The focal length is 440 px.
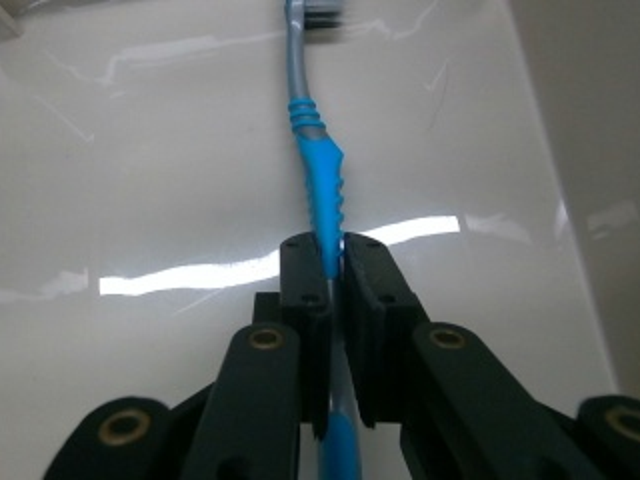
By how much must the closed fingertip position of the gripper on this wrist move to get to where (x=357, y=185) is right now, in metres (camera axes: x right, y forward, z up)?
(0.008, 0.013, 0.024)

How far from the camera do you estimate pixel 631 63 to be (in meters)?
0.103

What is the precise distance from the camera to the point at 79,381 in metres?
0.114

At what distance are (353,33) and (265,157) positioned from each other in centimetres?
5.0

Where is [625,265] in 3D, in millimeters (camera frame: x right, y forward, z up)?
(75, 111, -6)

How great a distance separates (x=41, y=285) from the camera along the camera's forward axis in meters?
0.119

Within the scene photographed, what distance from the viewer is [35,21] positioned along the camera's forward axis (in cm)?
13.5

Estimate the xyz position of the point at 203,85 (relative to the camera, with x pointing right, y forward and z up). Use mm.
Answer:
(-37, 133, 48)

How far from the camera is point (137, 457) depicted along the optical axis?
0.047 meters

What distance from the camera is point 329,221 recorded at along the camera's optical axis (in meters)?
0.094

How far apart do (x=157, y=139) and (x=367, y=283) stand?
8.5 cm

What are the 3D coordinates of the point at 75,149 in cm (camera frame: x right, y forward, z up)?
(-7.5, 12.8, 2.8)

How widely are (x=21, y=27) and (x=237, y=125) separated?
0.263 ft

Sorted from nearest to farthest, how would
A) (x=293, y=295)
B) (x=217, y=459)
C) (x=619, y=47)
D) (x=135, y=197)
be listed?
(x=217, y=459)
(x=293, y=295)
(x=619, y=47)
(x=135, y=197)

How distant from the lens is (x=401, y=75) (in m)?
0.135

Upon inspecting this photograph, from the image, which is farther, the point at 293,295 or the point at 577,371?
the point at 577,371

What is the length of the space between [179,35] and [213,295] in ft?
0.277

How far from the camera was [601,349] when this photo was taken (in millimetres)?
120

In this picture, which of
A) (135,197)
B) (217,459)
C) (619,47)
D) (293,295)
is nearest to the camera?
(217,459)

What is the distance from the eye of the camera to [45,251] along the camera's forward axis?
121 mm

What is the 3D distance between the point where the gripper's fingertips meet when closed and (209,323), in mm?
37

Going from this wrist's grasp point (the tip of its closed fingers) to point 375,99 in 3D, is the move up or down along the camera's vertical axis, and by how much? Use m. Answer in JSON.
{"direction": "up", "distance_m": 0.050}

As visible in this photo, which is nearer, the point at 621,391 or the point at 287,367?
the point at 287,367

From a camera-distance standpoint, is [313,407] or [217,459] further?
[313,407]

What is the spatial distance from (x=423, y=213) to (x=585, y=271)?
46 mm

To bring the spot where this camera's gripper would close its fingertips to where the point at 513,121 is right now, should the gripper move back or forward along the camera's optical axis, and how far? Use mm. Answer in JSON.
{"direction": "forward", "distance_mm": 19}

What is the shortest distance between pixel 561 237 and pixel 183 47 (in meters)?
0.127
